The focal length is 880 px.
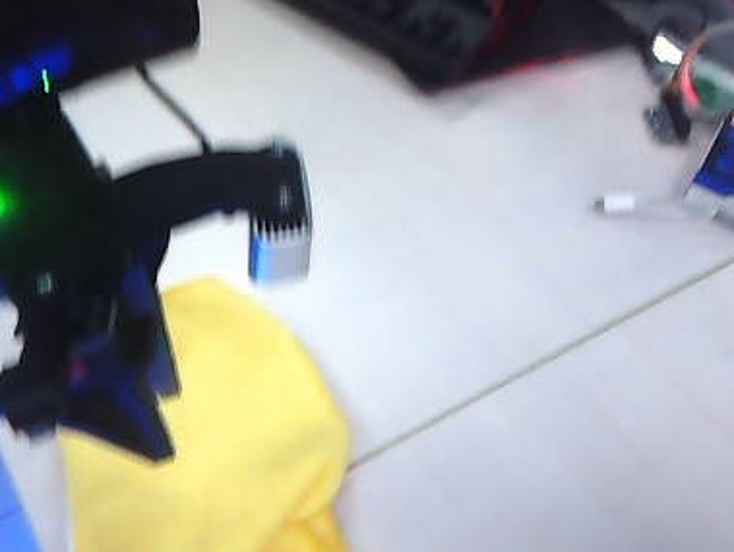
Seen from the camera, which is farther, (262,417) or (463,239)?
(463,239)

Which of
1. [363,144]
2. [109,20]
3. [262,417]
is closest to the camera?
[109,20]

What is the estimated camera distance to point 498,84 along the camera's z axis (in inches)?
27.65

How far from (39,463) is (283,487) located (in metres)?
0.13

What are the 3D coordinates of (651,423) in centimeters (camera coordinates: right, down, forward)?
(16.6, 8.6, 52.3)

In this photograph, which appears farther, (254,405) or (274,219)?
(254,405)

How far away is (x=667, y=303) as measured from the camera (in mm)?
581

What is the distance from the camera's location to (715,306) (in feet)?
1.91

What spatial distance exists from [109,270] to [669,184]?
46.6cm

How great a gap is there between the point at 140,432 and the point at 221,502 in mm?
114

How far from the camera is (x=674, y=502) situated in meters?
0.49

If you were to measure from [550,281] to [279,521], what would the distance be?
0.815ft

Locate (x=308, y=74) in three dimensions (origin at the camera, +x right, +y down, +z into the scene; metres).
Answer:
(-0.046, -0.158, 0.686)

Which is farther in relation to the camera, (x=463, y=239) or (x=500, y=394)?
(x=463, y=239)

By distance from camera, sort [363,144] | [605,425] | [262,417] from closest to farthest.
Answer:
[262,417], [605,425], [363,144]

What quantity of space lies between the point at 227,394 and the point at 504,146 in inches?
11.75

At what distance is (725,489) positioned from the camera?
501 mm

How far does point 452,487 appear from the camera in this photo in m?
0.48

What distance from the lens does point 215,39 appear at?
27.54 inches

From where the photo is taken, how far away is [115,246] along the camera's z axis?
314mm

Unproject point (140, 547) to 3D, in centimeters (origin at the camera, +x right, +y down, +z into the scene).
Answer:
(-10.9, 13.0, 42.6)

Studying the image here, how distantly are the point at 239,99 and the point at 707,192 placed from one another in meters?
0.34

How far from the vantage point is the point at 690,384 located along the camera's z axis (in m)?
0.54
